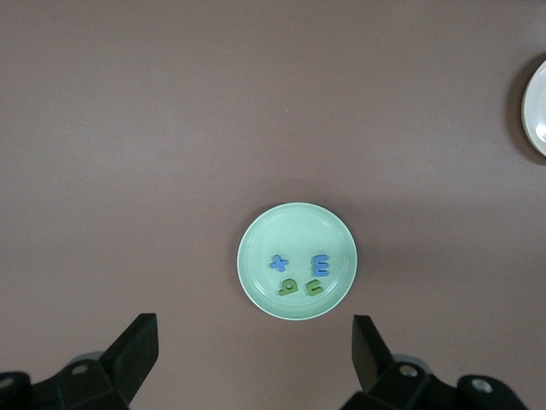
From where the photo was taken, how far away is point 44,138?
1.736 ft

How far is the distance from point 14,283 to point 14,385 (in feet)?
1.92

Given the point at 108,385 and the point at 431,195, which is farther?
the point at 431,195

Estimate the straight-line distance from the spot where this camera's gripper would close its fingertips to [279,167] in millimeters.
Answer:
414

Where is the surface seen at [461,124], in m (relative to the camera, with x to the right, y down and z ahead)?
(0.322, -0.146, 0.568)

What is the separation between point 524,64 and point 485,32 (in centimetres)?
8.8

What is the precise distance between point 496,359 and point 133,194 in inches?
28.49

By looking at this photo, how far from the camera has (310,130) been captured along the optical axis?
0.55 meters

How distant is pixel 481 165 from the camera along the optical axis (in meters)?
0.58

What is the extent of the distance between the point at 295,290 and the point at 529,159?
47.5cm

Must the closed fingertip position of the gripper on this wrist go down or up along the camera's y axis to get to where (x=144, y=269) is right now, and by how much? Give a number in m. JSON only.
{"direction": "down", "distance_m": 0.041}

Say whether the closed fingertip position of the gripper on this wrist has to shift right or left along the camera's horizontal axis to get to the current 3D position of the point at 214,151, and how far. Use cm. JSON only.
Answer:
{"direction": "left", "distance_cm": 9.1}

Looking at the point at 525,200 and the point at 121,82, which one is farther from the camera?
the point at 525,200

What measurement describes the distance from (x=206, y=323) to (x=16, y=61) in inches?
20.52

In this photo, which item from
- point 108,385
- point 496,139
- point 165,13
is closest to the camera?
point 108,385

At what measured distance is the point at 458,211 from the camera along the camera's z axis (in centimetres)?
58.3

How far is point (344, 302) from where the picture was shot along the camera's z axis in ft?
1.93

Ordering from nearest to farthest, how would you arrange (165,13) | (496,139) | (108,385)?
(108,385) → (165,13) → (496,139)

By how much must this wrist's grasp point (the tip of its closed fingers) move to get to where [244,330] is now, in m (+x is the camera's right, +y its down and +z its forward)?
(-0.045, 0.153, 0.418)

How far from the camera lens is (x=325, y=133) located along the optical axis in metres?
0.56

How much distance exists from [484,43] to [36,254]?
834mm

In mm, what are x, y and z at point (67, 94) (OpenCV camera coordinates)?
(-333, -183, 525)

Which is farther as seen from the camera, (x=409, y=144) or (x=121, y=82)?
(x=409, y=144)

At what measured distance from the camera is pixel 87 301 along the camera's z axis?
56.0cm

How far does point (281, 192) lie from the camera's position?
56.1 cm

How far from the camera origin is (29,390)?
0.327 feet

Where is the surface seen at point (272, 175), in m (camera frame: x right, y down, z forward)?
(-0.005, -0.056, 0.557)
